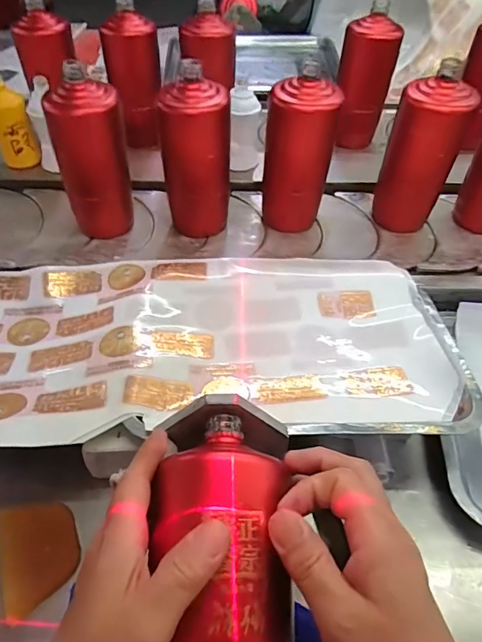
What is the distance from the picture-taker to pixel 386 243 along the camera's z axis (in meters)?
0.618

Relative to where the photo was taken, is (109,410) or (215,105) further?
(215,105)

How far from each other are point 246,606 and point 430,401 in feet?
0.835

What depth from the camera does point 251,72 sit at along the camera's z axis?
0.985 meters

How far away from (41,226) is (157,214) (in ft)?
0.520

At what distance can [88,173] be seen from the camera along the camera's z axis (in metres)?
0.544

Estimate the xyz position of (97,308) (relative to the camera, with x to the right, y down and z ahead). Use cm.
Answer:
(-14.9, -1.2, 46.9)

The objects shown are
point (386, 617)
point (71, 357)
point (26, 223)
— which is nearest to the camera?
point (386, 617)

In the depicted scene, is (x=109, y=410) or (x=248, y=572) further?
(x=109, y=410)

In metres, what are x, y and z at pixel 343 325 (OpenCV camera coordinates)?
(0.103, 0.005, 0.466)

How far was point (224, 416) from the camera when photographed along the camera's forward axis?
0.303m

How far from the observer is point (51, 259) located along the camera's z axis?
1.825 ft

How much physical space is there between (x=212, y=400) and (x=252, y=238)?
0.356 metres

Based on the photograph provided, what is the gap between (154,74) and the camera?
0.721m

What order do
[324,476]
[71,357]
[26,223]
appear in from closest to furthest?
[324,476]
[71,357]
[26,223]

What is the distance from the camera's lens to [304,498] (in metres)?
0.243

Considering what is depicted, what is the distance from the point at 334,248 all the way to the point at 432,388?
25.9 centimetres

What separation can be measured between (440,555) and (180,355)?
0.895ft

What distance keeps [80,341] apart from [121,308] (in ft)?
0.173

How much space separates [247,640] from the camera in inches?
8.32

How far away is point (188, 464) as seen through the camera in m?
0.266

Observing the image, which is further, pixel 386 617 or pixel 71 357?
pixel 71 357

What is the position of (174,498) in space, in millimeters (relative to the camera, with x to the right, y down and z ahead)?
(-39, 103, 257)
